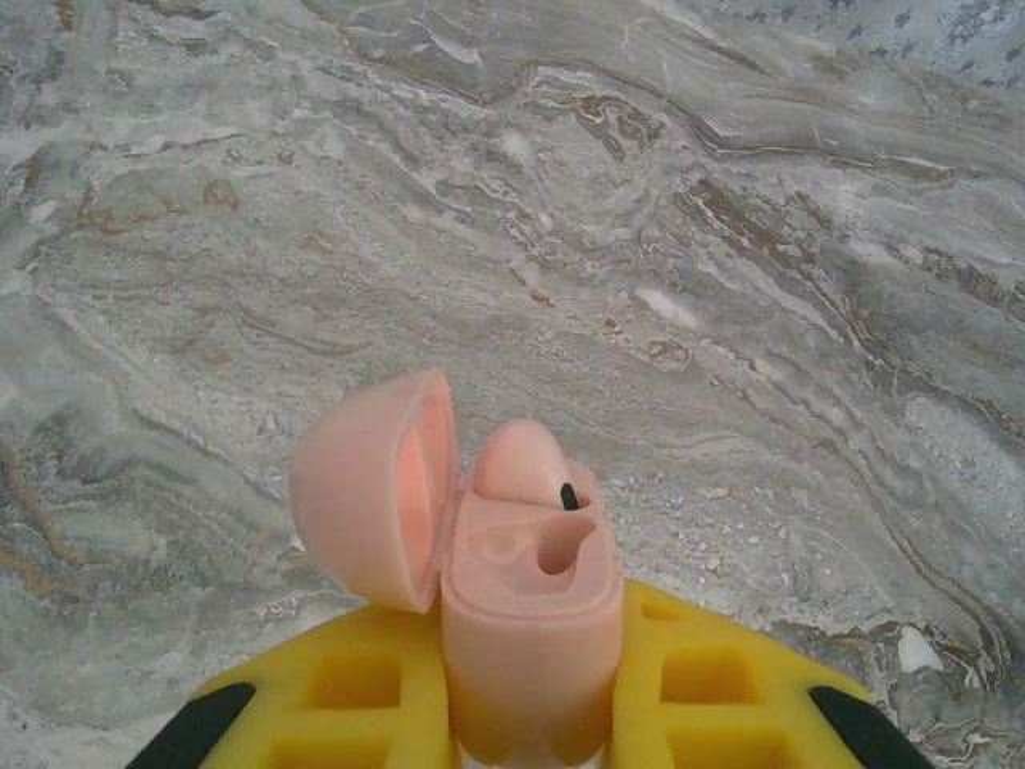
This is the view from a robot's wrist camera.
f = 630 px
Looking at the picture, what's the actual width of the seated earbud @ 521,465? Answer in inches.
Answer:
About 0.5 inches, judging by the image.
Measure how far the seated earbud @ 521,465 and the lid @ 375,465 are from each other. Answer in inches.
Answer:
I'd say 1.0 inches.
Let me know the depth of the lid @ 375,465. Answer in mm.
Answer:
Maybe 64 millimeters.
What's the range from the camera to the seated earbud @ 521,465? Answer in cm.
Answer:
Around 8.5 centimeters.
